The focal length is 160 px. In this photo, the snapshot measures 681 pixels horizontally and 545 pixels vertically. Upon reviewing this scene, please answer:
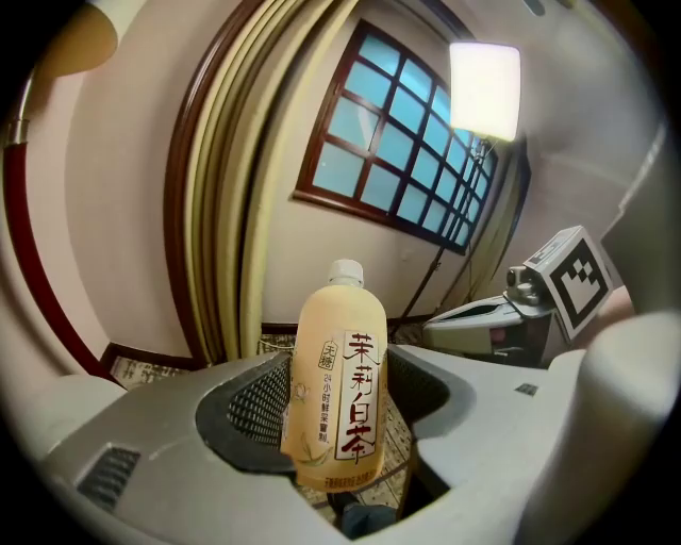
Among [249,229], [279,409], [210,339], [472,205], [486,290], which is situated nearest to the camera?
[279,409]

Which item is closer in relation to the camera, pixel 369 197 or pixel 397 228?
pixel 369 197

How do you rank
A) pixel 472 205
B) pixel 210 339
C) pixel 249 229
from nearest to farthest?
pixel 249 229
pixel 210 339
pixel 472 205

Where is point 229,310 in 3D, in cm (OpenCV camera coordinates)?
(-42.5, 16.1, 55.6)

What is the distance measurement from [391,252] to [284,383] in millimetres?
1104

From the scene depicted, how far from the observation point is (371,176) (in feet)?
2.648

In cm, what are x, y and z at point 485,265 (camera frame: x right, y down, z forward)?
(171.6, -4.4, 147.6)

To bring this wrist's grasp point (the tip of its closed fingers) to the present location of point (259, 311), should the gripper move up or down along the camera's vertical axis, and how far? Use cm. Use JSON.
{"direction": "down", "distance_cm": 17.0}

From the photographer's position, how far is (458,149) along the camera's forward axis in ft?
2.923

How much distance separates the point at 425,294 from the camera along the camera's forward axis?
1554 mm

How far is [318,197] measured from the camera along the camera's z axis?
29.40 inches

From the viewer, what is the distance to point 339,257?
0.958 m

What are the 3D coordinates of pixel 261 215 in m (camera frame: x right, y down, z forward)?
(-0.227, -0.161, 0.443)

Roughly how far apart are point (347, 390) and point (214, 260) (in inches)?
25.25

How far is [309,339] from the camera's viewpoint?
3.37 inches

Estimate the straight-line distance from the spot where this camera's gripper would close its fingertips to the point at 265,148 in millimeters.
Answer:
519

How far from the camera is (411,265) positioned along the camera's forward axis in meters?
1.237

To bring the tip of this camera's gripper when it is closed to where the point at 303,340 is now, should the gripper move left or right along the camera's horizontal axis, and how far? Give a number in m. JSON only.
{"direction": "left", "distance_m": 0.027}

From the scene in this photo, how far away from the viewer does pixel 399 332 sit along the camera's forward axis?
150.4 cm

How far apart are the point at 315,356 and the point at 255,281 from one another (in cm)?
55.6

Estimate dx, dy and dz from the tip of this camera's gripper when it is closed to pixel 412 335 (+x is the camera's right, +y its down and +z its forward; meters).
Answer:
(0.770, 0.638, 1.406)

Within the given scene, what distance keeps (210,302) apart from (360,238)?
84.0cm

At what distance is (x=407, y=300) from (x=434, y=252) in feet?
1.680

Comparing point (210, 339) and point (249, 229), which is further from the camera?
point (210, 339)

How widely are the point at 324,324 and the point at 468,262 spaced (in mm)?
2197

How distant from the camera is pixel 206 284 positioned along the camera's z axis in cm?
54.0

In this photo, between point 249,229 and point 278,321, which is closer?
point 249,229
